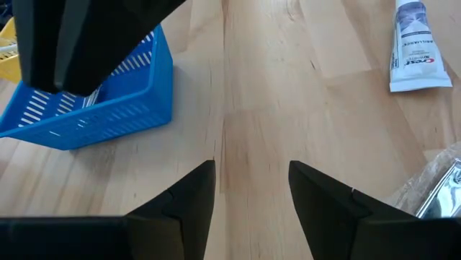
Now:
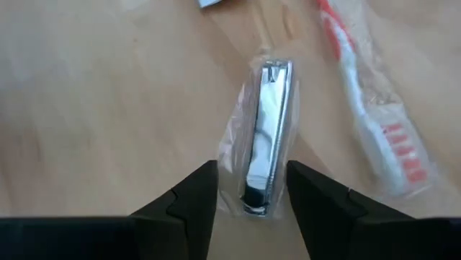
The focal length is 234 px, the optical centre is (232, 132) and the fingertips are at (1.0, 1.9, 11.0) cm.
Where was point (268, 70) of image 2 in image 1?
[459, 170]
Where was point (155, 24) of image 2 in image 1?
[345, 95]
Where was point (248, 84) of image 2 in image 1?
[426, 172]
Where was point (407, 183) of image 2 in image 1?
out of view
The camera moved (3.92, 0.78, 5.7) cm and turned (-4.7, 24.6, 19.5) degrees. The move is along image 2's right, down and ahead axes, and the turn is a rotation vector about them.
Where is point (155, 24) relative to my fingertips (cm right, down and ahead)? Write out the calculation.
Same point in image 1: (345, 95)
Lens distortion: small
Corrected for the turn = (345, 95) rotated by (4.7, -24.6, -19.5) degrees = (219, 62)
Disparity in x = 219 - 155 = 64 px
Pixels from centre = 219 - 232 = -13 px
Depth = (focal length * move right - pixels from centre * move ahead) / disparity = (234 * 3.92 - (-13) * 5.7) / 64 = (917.28 - (-74.1)) / 64 = 991.38 / 64 = 15.5 cm
Right of the camera = (x - centre x) * depth / focal length = (155 - 232) * 15.5 / 234 = -5.1 cm
Down from the camera = (y - centre y) * depth / focal length = (24 - 132) * 15.5 / 234 = -7.2 cm
From the fingertips = (right, down, depth) - fingertips = (-5.1, -7.2, 15.5) - (1.0, 1.9, 11.0) = (-6.1, -9.1, 4.5) cm
Between the fingers? no
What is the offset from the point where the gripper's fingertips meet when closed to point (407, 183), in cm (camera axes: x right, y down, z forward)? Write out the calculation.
Same point in image 1: out of view, so can't triangulate
Depth by eye ~ 9.9 cm
Right of the camera = (x - centre x) * depth / focal length = (407 - 232) * 9.9 / 234 = 7.4 cm
Down from the camera = (y - centre y) * depth / focal length = (183 - 132) * 9.9 / 234 = 2.2 cm
From the fingertips = (right, down, depth) - fingertips = (7.4, 2.2, 9.9) - (1.0, 1.9, 11.0) = (6.4, 0.3, -1.1) cm
Between the fingers? no
